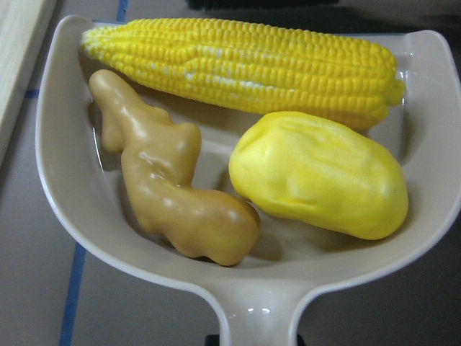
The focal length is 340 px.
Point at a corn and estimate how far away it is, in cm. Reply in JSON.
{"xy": [252, 68], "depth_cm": 17.7}
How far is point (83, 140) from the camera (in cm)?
20.1
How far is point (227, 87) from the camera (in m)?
0.183
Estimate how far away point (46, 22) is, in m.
0.308
